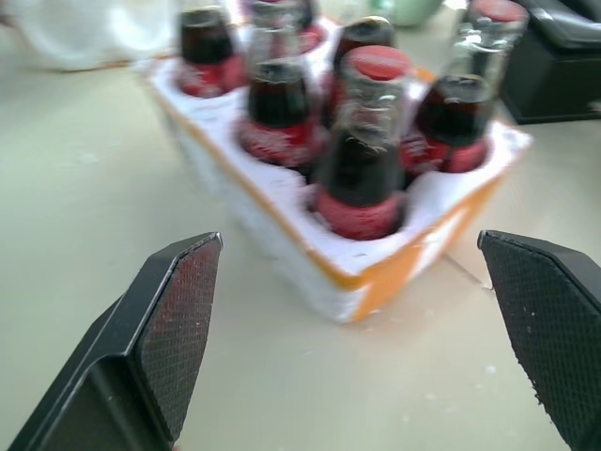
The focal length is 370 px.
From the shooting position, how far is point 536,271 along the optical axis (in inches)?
2.97

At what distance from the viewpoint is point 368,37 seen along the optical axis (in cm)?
24.0

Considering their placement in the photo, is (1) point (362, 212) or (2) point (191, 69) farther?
(2) point (191, 69)

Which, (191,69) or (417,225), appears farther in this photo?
(191,69)

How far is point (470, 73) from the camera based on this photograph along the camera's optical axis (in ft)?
0.670

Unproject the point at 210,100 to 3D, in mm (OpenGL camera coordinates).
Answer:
(-63, 92, -272)

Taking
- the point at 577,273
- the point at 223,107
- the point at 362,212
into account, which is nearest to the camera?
the point at 577,273

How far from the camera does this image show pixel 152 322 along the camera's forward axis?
0.198 ft

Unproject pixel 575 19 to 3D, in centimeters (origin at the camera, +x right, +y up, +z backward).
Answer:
(29.1, 21.5, -38.5)

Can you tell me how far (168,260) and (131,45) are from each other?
0.481 m

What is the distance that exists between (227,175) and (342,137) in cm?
8.9

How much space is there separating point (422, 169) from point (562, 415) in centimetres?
18.2

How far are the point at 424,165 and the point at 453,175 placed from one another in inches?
0.70

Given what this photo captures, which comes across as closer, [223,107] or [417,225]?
[417,225]

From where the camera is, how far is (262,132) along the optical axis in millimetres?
230

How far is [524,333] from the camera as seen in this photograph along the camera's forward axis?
0.261 ft

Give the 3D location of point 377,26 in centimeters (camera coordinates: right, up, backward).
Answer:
(5.3, 13.1, -24.3)

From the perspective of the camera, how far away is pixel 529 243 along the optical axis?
81mm

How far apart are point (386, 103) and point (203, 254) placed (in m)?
0.119

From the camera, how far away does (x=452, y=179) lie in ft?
0.740

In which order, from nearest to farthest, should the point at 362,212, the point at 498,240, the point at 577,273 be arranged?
the point at 577,273 → the point at 498,240 → the point at 362,212

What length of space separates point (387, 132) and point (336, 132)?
0.025 m

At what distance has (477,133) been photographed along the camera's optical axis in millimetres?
224
